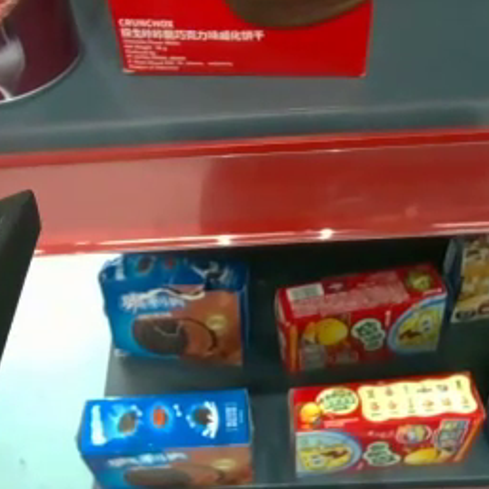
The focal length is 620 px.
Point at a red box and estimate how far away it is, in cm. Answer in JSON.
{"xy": [362, 311], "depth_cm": 51.9}
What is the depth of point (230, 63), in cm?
22.7
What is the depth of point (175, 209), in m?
0.22
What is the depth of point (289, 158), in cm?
21.2
